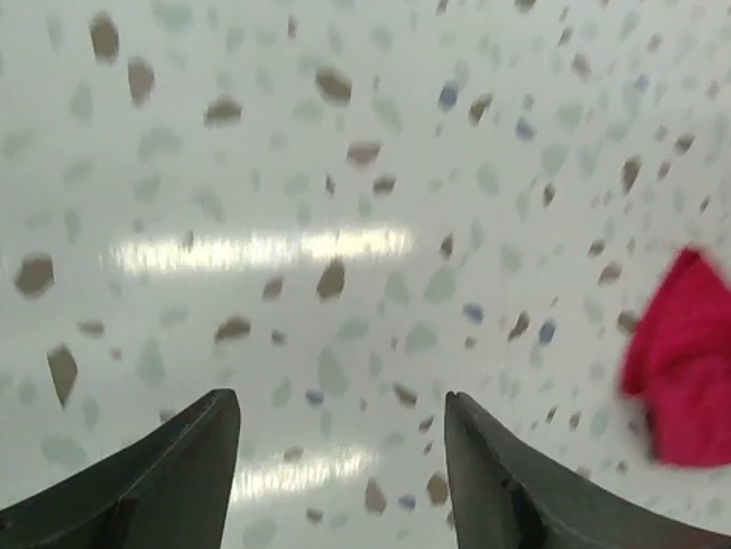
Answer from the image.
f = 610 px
**With point (148, 381) as zero, what's the depth of point (474, 378), in millimeters?**
approx. 74 mm

**Estimate the distance between the camera and point (638, 226). Report lengths in millimeters.**
approx. 417 mm

**Which of the two, point (321, 83) or point (56, 208), is further from the camera?**
point (321, 83)

**How far is point (340, 440) away from point (56, 208), in millimeters?**
approx. 180 mm

**how about point (340, 440), is it farther than 100 mm from the camera**
yes

**What is the depth value of point (326, 205), in millimeters?**
approx. 325 mm

